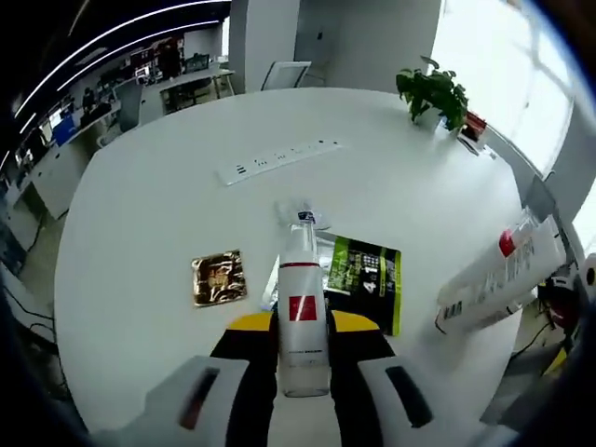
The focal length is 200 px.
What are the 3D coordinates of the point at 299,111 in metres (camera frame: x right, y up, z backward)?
(-0.011, 0.370, -0.578)

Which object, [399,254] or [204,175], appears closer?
[399,254]

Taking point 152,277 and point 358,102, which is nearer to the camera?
point 152,277

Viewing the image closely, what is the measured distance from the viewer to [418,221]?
299 mm

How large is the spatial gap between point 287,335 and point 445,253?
294mm

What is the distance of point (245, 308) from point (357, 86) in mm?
2939

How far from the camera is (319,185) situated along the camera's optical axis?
12.97 inches

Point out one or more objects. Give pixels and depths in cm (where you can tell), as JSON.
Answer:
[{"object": "round white table", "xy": [149, 214], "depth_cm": 25.7}, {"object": "red label", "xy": [304, 317], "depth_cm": 9.8}, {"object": "white power strip", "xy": [279, 160], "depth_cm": 36.9}, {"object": "clear sachet", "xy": [298, 216]}, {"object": "potted plant", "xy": [433, 93], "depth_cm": 52.2}, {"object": "gold packet", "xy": [221, 277], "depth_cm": 21.1}]

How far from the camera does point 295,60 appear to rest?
2.60 m

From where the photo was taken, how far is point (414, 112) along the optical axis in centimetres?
65.2

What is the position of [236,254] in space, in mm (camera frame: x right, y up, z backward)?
(-82, -39, -232)

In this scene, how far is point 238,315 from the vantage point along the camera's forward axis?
0.612 ft

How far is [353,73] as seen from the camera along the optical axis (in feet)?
6.86

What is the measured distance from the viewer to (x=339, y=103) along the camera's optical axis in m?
0.70

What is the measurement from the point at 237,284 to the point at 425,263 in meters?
0.26

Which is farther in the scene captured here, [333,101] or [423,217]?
[333,101]

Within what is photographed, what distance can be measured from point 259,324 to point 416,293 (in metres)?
0.21

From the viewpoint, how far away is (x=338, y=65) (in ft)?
7.12
